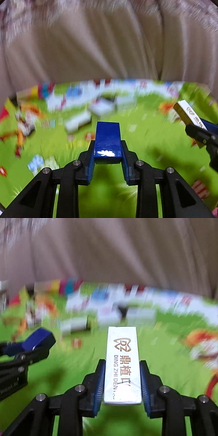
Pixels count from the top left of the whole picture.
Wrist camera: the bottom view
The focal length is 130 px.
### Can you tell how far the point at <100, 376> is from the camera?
around 9.4 centimetres

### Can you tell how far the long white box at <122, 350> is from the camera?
around 11.9 centimetres

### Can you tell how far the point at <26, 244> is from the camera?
around 58.4 centimetres

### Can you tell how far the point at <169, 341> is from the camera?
around 29.9 centimetres

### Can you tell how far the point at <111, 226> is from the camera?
around 42.6 centimetres

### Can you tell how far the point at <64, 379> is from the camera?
around 22.5 centimetres

